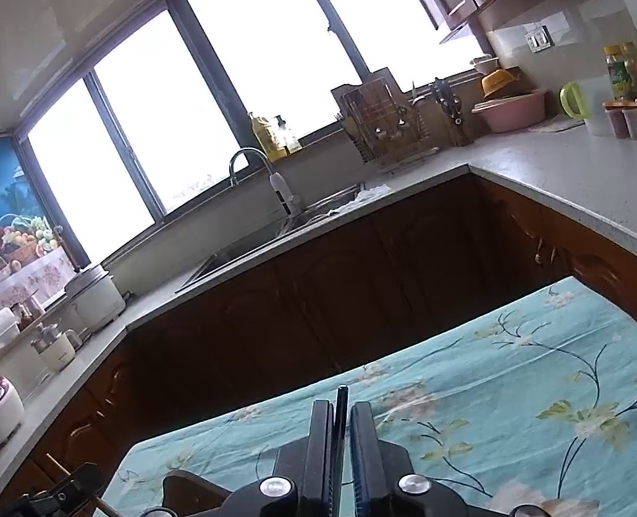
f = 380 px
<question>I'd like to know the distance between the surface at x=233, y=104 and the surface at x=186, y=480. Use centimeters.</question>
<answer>189.8 cm</answer>
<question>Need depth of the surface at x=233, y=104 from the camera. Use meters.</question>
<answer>1.790 m</answer>
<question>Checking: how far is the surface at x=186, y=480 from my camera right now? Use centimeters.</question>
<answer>15.7 cm</answer>
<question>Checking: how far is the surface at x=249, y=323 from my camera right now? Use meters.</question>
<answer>1.347 m</answer>
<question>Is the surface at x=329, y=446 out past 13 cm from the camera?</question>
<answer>No</answer>
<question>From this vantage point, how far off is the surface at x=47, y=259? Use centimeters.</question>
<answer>186.1 cm</answer>
